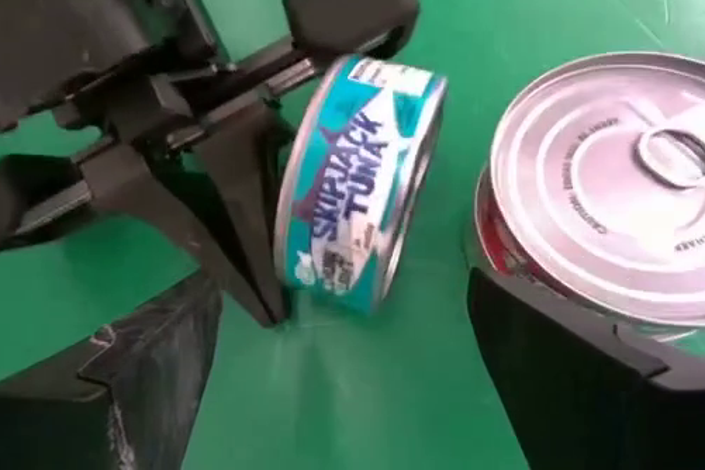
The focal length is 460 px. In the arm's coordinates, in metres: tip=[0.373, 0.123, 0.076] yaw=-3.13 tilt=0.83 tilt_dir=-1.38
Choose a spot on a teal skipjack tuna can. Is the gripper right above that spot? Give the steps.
Teal skipjack tuna can: at (355, 194)
Going straight down, the gripper lands at: (378, 350)
Gap right in the picture ≈ 0.000 m
Gap up in the picture ≈ 0.028 m
Picture right, in the arm's axes = (cos(yaw), sin(yaw)) = (cos(-3.13), sin(-3.13)) = (-1.000, -0.012)
Picture up, in the arm's axes = (-sin(yaw), cos(yaw)) = (0.012, -1.000)
Move = gap right · picture right + gap up · picture up = 0.000 · (-1.000, -0.012) + 0.028 · (0.012, -1.000) = (0.000, -0.028) m
Goal = tip + move = (0.373, 0.123) + (0.000, -0.028) = (0.373, 0.095) m
Length of the move = √(0.000² + (-0.028)²) = 0.028 m
Lined up (within 0.02 m)? 0.028 ≥ 0.02, so no
